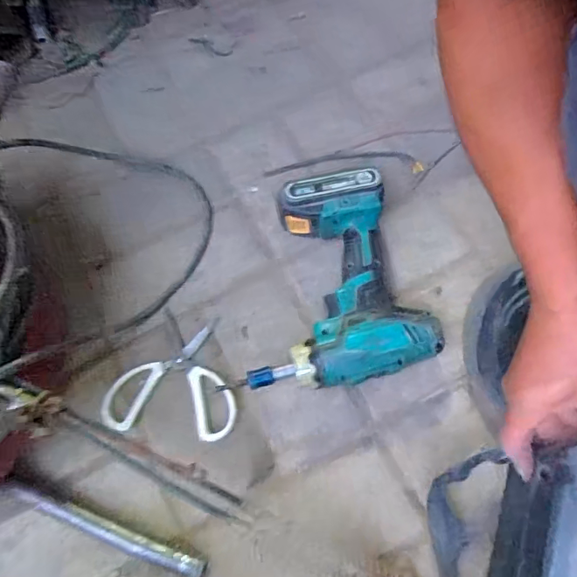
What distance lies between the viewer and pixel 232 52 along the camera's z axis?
686 mm

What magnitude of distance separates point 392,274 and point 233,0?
0.480m

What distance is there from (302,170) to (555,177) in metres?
0.336

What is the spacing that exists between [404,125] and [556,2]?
0.355 m

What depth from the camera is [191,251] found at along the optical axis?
57.0 cm

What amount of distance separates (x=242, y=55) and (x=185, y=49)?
8.4cm

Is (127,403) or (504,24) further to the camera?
(127,403)

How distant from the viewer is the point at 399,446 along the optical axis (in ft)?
1.551

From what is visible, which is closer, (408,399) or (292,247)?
(408,399)

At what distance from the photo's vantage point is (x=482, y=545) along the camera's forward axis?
0.436m

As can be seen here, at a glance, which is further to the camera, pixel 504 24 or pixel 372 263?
pixel 372 263

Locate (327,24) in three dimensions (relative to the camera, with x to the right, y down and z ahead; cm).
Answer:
(5.4, -36.7, 70.5)

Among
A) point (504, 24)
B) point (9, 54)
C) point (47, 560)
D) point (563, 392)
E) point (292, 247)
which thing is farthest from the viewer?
point (9, 54)

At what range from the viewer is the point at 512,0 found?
0.269 meters

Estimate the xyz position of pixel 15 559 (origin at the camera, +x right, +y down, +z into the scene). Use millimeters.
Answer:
(-246, 244, 455)

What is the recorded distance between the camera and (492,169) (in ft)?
1.081

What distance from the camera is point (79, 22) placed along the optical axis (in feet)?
2.366

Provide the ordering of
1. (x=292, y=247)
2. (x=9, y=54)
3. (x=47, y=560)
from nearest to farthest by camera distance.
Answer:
(x=47, y=560) → (x=292, y=247) → (x=9, y=54)

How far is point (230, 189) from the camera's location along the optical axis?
0.597m

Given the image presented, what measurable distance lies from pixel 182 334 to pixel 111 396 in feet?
0.303

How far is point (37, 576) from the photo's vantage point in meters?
0.449

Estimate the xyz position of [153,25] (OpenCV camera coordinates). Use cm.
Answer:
(-19.4, -37.8, 72.8)

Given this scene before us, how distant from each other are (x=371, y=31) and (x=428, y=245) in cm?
34.8
